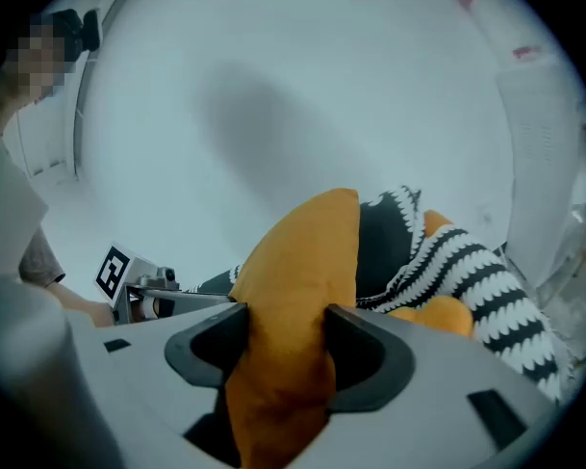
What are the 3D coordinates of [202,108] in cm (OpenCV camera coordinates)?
(-28.9, -40.9, 33.3)

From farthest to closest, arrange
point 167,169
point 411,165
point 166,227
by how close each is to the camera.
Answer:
point 166,227
point 167,169
point 411,165

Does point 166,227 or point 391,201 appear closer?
point 391,201

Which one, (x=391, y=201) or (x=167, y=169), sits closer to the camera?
(x=391, y=201)

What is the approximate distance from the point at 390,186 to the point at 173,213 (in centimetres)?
89.5

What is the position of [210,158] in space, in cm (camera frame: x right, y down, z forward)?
(-28.2, -26.1, 42.4)

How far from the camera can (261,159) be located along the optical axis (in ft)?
1.334

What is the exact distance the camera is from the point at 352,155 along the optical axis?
0.359 metres

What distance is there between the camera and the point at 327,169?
1.290ft

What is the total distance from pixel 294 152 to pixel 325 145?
0.088 metres

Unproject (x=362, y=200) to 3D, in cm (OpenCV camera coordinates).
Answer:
(21.3, -10.3, 41.9)

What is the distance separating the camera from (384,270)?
39.8cm

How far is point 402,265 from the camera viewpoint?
0.373m

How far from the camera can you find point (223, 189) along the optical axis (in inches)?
18.81

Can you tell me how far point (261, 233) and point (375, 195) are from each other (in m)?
0.414

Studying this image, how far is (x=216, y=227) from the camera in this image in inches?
22.71

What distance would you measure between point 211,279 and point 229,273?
0.717 ft

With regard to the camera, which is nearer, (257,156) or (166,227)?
(257,156)

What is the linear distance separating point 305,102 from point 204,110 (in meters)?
0.323

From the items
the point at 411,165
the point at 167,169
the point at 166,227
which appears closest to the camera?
the point at 411,165

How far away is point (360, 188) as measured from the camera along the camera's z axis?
1.316ft

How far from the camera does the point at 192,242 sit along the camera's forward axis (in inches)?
25.91

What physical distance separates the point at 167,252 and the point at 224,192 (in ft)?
2.274
